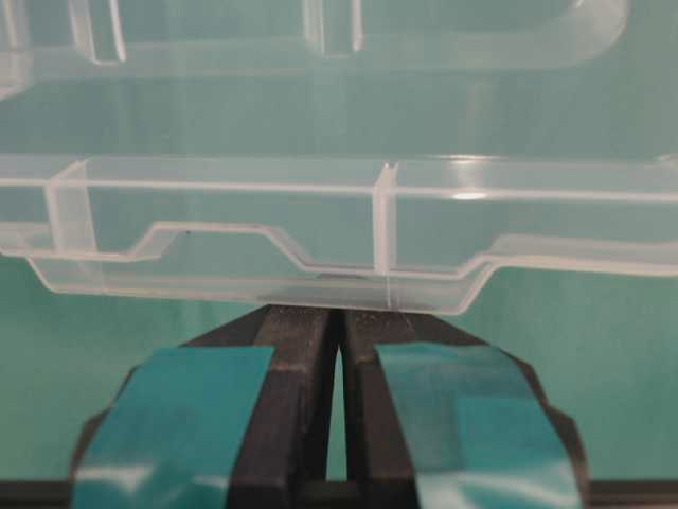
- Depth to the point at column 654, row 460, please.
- Maybe 356 millimetres.
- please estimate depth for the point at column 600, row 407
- That's 347 millimetres.
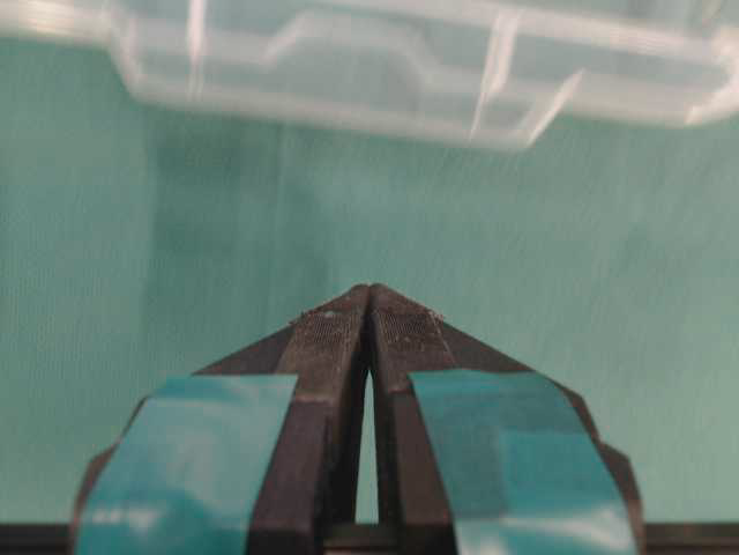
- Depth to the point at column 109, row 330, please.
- Maybe 183 millimetres.
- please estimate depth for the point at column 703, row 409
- That's 210 millimetres.
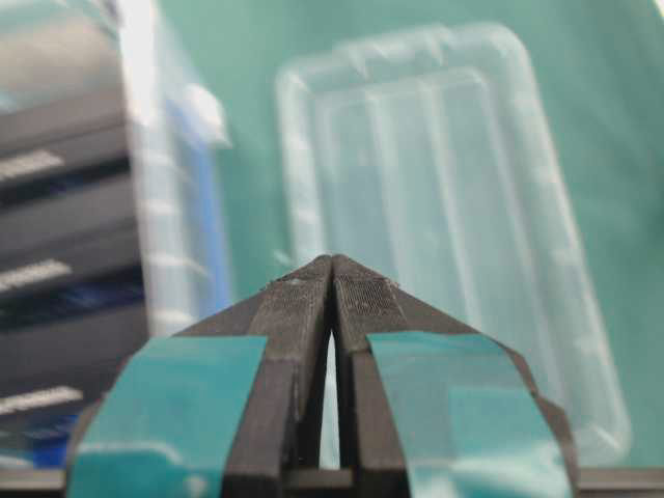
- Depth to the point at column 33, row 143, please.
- Maybe 432 millimetres.
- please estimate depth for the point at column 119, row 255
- That's 396 millimetres.
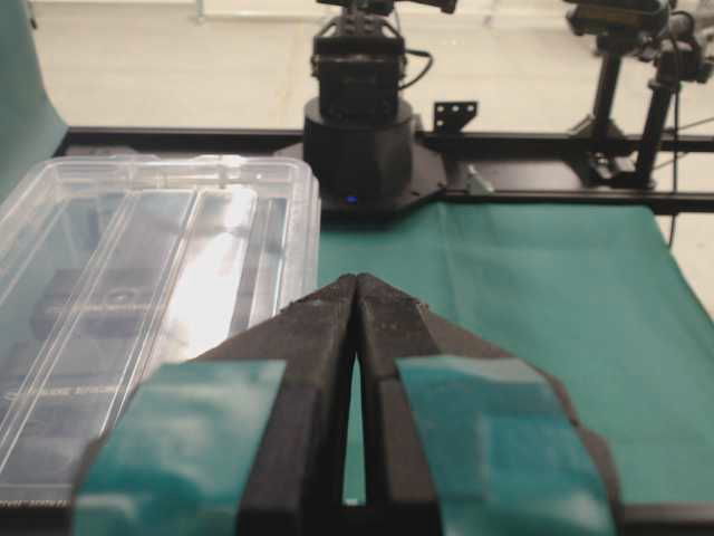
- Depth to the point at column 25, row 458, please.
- Maybe 330 millimetres.
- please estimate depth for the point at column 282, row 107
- That's 2946 millimetres.
